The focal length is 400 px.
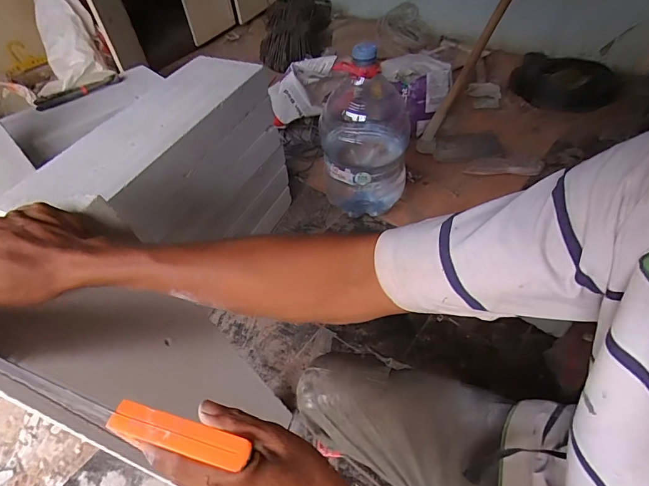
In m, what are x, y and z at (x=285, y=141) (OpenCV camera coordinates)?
(-0.147, -0.384, 1.499)

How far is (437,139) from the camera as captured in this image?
1.43m

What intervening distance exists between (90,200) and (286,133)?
3.780ft

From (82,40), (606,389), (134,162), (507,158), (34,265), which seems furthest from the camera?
(82,40)

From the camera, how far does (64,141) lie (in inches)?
41.50

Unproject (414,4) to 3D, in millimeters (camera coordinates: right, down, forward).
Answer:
(452, -1196, 1992)

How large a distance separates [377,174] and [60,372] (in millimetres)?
824

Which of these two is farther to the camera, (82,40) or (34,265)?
(82,40)

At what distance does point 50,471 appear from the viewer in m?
0.84

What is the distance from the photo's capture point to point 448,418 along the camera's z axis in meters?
0.52

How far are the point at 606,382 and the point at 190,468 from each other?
0.923ft

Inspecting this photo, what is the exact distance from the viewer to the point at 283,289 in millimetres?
354

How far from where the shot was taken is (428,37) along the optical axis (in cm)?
227.5

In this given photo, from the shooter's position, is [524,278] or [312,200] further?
[312,200]

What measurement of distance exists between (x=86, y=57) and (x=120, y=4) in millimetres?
270

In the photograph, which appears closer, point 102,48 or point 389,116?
point 389,116

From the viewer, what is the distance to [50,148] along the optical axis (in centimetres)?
103.4

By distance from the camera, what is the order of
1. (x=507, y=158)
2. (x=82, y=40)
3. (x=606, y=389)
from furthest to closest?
1. (x=82, y=40)
2. (x=507, y=158)
3. (x=606, y=389)

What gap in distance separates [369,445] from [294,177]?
37.94 inches

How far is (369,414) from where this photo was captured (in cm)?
56.1

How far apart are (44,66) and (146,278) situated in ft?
7.15

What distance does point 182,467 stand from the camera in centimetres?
28.0

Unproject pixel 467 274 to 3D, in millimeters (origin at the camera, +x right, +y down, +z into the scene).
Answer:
(100, 22, 275)
